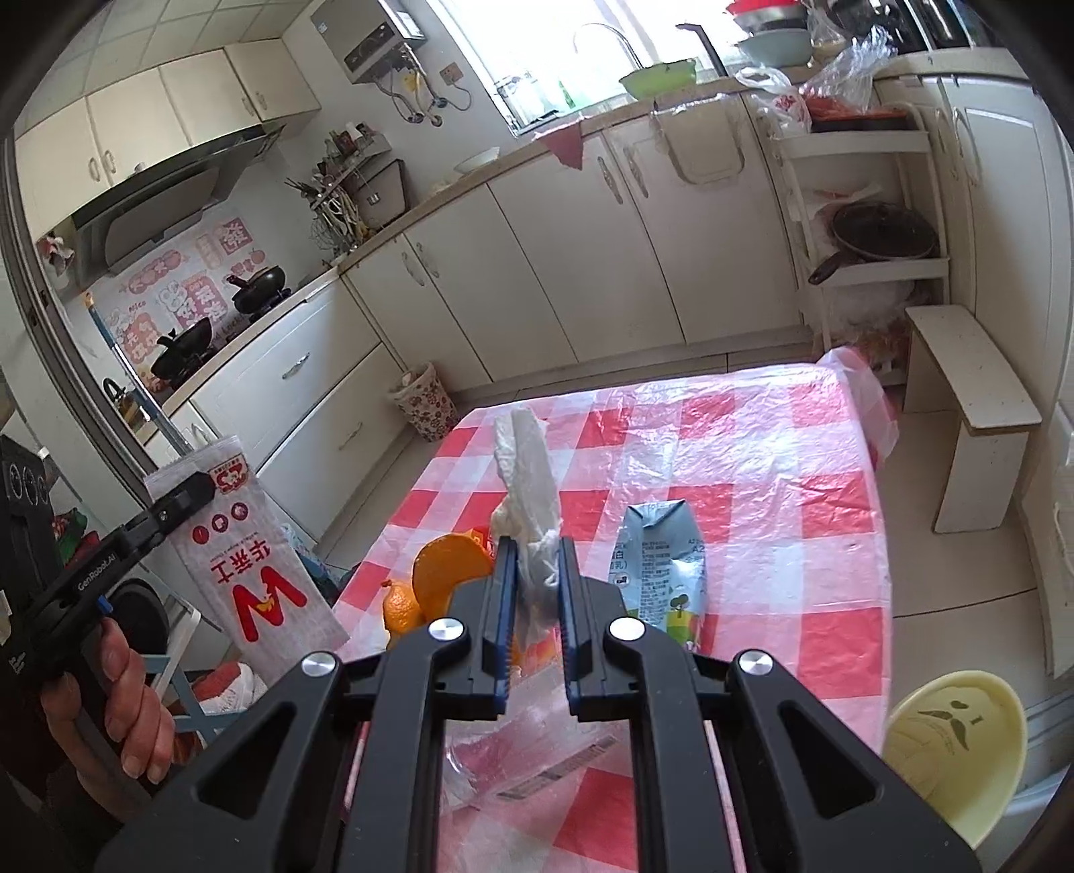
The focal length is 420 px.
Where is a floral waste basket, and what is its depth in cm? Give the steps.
Position in the image: (422, 402)
Edges: (406, 420), (445, 388)
Span in pixels = √((445 − 406)² + (420 − 388)²) = 50 px
Actual span ≈ 19.1 cm
Distance from the camera = focal length × actual span ÷ span in pixels = 420 × 19.1 ÷ 50 = 160.4 cm
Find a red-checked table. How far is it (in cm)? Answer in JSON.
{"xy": [805, 510], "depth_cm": 25.0}
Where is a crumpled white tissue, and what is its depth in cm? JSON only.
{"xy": [527, 470], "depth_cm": 12.4}
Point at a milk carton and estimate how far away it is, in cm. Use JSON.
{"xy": [662, 571], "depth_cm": 24.0}
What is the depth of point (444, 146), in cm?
138.1
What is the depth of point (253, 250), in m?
1.495
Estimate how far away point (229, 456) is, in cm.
18.9
